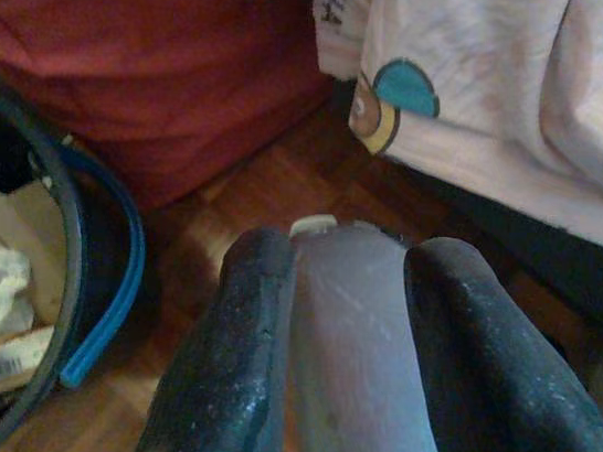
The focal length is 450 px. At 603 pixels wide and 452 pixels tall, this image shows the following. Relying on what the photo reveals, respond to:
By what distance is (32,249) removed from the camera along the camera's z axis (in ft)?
1.219

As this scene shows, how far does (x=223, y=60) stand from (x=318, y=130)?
206 millimetres

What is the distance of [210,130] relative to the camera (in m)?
0.468

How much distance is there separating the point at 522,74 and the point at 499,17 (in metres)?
0.035

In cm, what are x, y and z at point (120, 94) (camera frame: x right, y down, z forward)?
(-15.1, -11.0, 38.0)

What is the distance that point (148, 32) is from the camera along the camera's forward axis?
0.345m

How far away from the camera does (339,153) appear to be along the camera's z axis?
0.597 metres

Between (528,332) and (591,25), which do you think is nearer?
(528,332)

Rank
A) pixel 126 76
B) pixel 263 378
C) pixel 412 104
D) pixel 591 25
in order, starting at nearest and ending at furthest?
1. pixel 263 378
2. pixel 591 25
3. pixel 412 104
4. pixel 126 76

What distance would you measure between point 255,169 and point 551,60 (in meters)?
0.401

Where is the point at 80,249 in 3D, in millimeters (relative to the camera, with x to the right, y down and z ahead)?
(-141, 15, 290)

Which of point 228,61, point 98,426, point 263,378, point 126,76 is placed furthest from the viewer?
point 98,426

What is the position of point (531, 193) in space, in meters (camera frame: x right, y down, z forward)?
(0.160, -0.023, 0.307)

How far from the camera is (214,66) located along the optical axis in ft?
1.367

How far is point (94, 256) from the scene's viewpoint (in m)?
0.322

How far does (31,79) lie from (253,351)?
35.8cm

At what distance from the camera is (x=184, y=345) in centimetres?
6.6

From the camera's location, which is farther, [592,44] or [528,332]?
[592,44]

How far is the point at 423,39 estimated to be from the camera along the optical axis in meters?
0.273

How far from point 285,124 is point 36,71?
29.7 centimetres

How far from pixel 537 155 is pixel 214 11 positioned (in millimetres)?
278

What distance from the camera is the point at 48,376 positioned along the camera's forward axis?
272 mm
